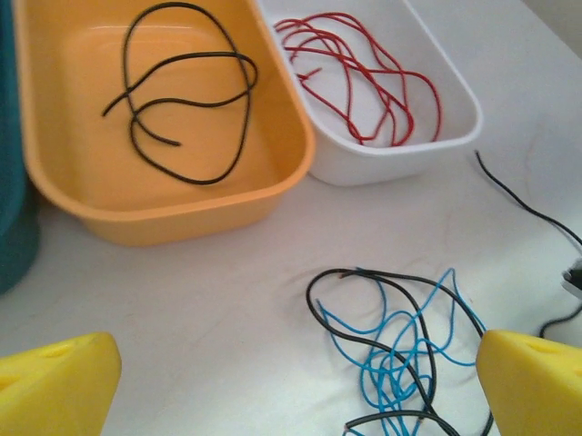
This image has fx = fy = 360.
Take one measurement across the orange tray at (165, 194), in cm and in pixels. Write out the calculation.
True span ≈ 16.5 cm
Opposite edges: (23, 123), (310, 123)
Span in the image = 310 − 23 = 287 px
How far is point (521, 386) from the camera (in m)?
0.077
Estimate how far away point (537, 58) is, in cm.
50.0
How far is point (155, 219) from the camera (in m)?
0.185
